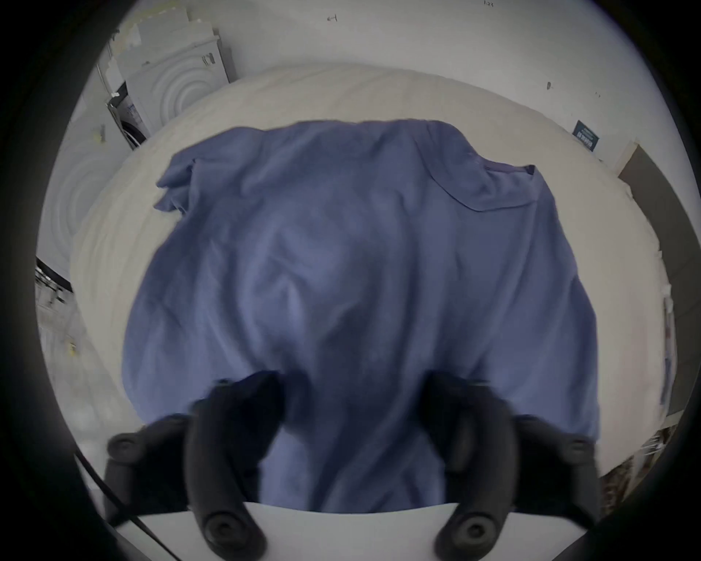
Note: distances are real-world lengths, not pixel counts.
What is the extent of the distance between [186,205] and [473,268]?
31.3cm

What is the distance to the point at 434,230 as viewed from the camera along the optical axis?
170 millimetres

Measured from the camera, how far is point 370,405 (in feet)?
0.420

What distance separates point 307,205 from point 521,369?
0.239 meters

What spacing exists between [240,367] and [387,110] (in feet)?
1.176

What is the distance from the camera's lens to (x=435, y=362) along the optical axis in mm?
137

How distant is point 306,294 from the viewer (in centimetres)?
14.8

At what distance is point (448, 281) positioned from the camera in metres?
0.156

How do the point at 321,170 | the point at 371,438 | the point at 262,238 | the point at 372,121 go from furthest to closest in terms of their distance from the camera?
the point at 372,121 → the point at 321,170 → the point at 262,238 → the point at 371,438

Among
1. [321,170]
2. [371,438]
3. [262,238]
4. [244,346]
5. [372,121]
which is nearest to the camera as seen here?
[371,438]

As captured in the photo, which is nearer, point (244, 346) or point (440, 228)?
point (244, 346)

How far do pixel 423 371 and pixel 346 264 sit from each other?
97 mm

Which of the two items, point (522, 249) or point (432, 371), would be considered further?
point (522, 249)

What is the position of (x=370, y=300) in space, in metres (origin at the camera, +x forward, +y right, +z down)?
(0.149, 0.014, 0.014)

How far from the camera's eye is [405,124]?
202 mm

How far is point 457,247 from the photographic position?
0.167 meters

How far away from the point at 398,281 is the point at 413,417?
0.104 metres

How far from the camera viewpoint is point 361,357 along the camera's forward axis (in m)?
0.139

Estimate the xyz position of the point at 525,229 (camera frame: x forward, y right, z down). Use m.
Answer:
(0.165, 0.186, -0.055)

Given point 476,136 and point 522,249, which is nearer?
point 522,249

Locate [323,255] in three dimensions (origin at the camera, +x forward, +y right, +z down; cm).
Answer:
(15.8, -2.1, -1.9)

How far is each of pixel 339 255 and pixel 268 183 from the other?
0.384 ft

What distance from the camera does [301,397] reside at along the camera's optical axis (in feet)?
0.417
